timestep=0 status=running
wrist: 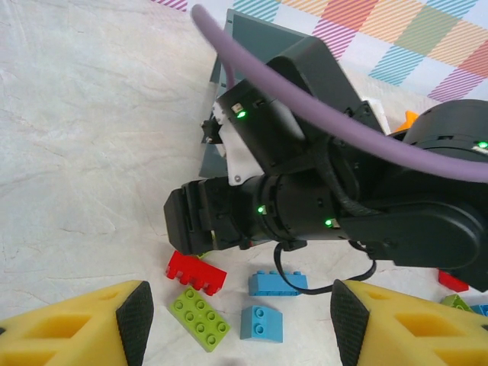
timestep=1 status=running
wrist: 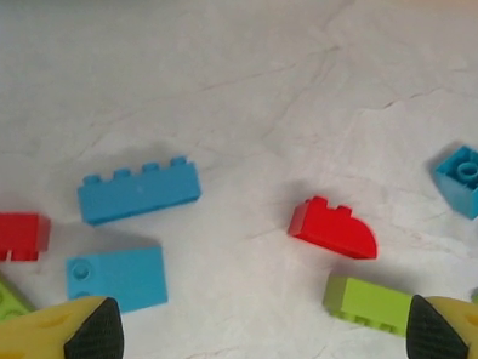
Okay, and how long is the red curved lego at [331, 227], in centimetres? Approximately 5.1cm
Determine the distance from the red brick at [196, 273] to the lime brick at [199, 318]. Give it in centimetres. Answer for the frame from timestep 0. Approximately 4.7cm
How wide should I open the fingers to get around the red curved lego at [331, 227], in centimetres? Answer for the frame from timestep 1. Approximately 2.7cm
